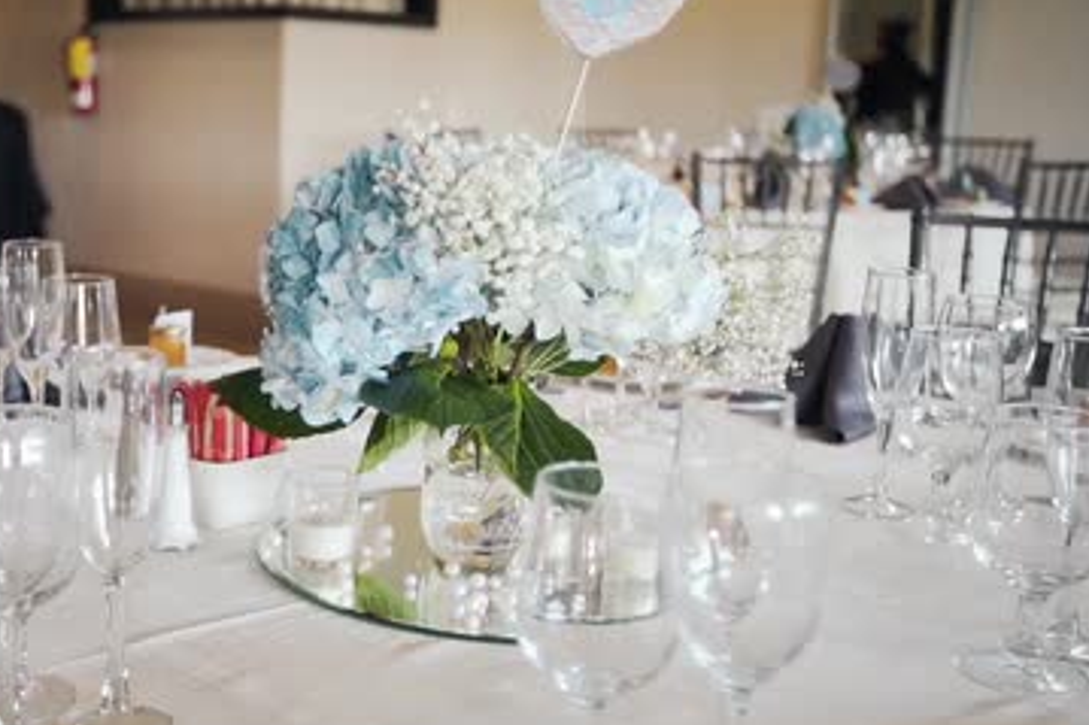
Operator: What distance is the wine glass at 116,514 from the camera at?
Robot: 1040mm.
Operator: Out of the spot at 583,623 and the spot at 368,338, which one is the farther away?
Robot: The spot at 368,338, by depth.
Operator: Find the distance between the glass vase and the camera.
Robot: Maybe 1273mm.
